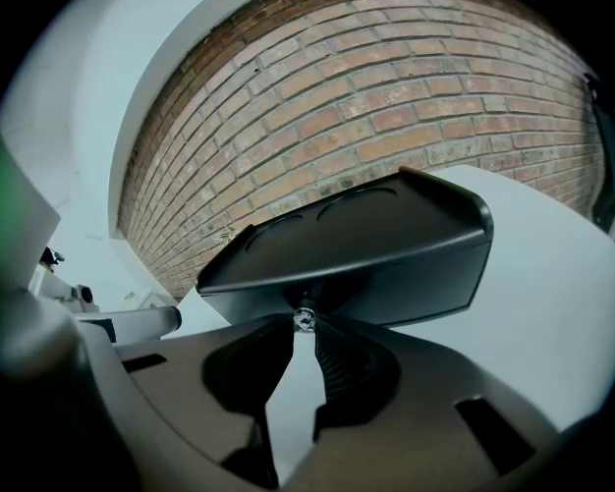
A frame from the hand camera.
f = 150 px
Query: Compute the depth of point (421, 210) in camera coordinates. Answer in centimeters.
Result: Looks like 8.4 centimeters.
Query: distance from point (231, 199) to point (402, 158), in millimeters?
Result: 536 millimeters
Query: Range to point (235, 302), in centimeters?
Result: About 13.2 centimeters from the camera.
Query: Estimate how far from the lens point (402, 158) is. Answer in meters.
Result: It's roughly 0.302 meters from the lens.
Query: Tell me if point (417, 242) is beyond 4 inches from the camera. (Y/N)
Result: N
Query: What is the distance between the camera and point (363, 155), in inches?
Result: Around 12.7 inches.
